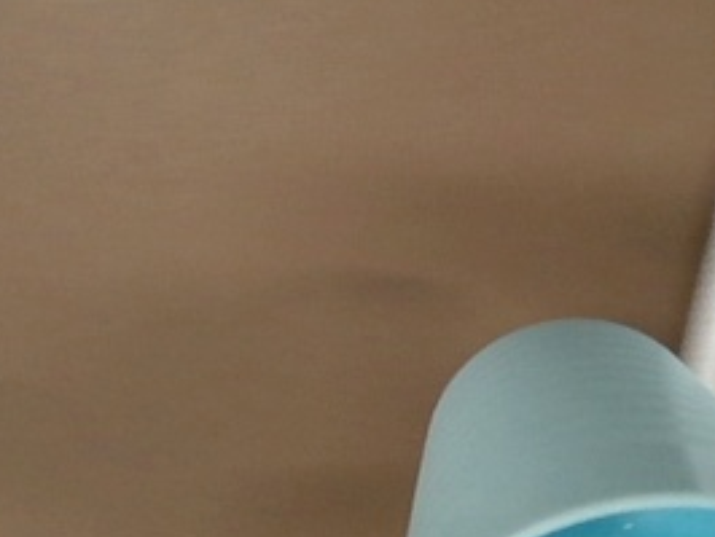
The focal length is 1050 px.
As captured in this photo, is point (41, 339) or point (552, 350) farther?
point (41, 339)

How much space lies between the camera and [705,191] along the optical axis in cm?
24.7

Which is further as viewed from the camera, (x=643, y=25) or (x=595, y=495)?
(x=643, y=25)

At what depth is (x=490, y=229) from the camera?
0.252 meters

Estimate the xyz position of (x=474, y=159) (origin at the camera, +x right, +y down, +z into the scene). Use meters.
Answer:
(0.028, -0.026, 0.249)

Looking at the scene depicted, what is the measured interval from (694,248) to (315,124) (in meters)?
0.097

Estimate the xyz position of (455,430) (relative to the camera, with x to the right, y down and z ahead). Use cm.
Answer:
(1.8, 2.9, 18.3)

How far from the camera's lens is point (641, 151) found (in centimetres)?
24.7

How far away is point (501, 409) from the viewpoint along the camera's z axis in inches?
6.80

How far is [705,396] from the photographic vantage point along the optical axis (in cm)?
18.8

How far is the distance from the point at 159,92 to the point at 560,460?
0.486ft

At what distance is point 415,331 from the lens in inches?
10.08

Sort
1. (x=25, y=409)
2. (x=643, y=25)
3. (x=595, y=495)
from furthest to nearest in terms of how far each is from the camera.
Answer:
(x=25, y=409) > (x=643, y=25) > (x=595, y=495)

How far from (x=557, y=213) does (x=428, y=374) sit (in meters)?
0.051

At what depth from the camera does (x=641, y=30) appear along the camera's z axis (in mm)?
243

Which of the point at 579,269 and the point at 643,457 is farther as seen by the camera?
the point at 579,269

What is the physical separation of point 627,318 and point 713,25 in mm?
73

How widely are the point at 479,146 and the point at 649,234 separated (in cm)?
4.7

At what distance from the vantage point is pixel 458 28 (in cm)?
24.6

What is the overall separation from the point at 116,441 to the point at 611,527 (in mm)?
125

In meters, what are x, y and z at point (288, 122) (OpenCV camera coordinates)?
(-0.016, -0.034, 0.251)

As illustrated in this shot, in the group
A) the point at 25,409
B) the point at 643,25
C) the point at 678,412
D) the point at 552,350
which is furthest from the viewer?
the point at 25,409

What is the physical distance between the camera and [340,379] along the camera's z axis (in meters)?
0.259
